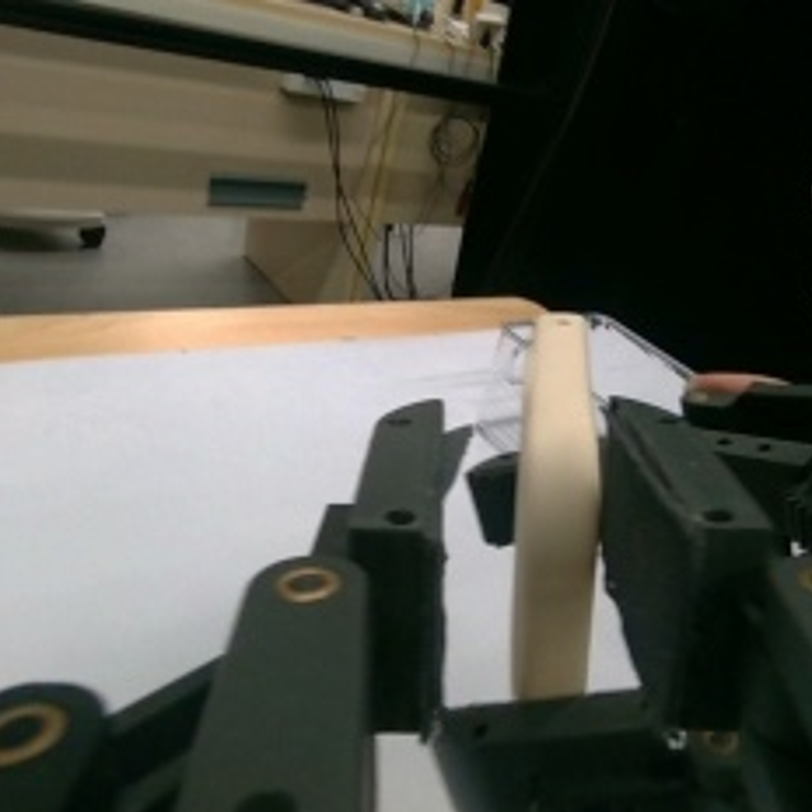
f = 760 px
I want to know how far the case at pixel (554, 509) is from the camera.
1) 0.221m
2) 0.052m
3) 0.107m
3) 0.107m
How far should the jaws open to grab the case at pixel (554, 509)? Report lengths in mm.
12mm
